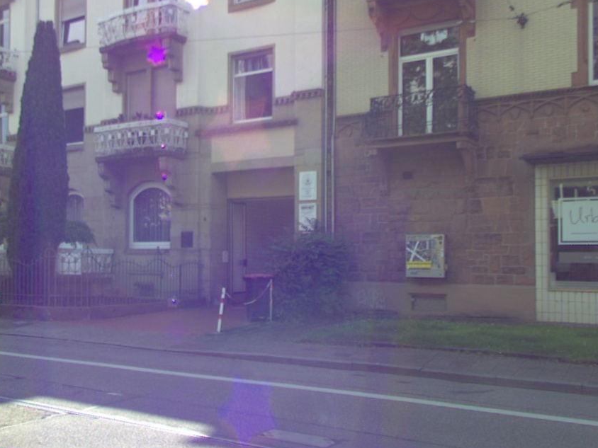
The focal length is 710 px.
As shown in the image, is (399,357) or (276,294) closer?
(399,357)

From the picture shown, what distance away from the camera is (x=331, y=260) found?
17.3m

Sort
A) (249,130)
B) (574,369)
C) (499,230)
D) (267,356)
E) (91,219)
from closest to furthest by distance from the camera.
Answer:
1. (574,369)
2. (267,356)
3. (499,230)
4. (249,130)
5. (91,219)

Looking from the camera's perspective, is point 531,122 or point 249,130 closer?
point 531,122

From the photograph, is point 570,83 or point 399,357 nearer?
point 399,357

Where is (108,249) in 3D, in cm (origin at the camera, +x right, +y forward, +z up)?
(-620, 2233, -80)

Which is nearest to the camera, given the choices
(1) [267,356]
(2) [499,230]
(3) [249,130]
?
(1) [267,356]

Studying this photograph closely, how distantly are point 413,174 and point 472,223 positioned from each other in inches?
72.7

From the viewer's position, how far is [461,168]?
17.9 metres

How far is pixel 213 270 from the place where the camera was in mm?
20715

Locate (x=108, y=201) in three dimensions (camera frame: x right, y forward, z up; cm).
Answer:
(-619, 2238, 73)

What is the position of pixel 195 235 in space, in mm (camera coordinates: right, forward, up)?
(-3055, 20772, -320)

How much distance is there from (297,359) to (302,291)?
5.02m

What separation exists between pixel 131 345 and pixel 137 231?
33.7 feet

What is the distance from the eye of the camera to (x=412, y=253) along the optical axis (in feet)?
58.8

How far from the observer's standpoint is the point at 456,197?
704 inches

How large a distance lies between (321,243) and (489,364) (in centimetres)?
678

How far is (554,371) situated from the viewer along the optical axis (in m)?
10.6

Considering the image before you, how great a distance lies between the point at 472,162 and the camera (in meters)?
17.4

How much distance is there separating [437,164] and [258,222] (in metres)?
7.08

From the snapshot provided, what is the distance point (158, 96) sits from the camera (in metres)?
21.9

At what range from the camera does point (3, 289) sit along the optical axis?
792 inches

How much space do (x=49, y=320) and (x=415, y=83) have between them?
565 inches
